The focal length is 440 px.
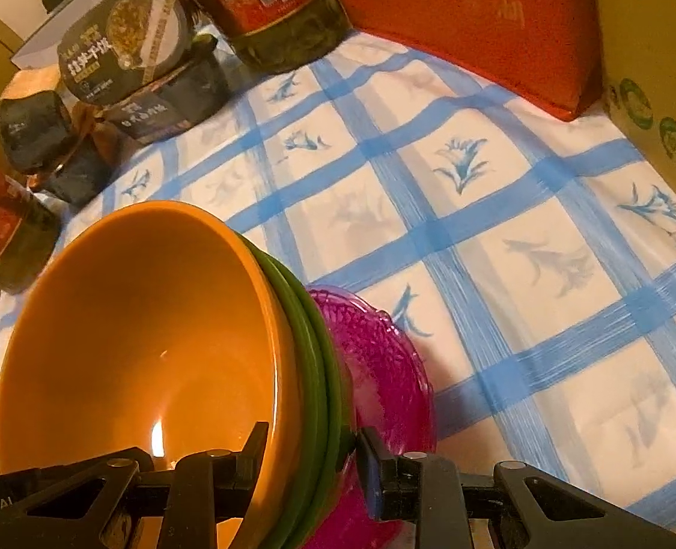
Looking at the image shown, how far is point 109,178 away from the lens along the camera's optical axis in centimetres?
59.2

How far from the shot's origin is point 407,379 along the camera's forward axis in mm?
232

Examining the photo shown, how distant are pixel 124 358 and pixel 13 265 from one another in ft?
1.770

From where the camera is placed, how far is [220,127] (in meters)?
0.522

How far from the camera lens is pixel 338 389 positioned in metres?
0.122

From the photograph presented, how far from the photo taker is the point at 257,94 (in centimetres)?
52.8

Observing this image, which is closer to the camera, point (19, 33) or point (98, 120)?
point (98, 120)

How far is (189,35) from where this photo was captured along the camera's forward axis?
449mm

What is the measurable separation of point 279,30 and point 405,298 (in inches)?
14.75

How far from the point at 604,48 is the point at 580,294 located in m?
0.193

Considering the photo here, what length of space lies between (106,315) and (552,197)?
0.294 metres

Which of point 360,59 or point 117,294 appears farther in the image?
point 360,59

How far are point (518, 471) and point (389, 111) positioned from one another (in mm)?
387

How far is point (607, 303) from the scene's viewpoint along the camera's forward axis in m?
0.251

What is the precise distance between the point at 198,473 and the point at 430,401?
0.538ft

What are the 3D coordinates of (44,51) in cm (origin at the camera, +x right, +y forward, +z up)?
(-62.1, 73.9, 51.3)

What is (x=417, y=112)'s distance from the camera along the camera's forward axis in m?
0.397

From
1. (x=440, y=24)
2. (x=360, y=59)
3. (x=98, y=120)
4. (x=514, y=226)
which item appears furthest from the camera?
(x=98, y=120)

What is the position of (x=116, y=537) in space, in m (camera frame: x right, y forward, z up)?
(-0.038, 0.061, -0.045)

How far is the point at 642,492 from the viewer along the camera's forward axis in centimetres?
18.9

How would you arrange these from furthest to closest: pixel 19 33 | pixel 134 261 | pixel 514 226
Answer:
pixel 19 33 > pixel 514 226 > pixel 134 261

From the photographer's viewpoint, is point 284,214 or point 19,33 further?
point 19,33

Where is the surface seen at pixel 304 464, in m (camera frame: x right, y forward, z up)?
(-0.008, 0.104, -0.047)
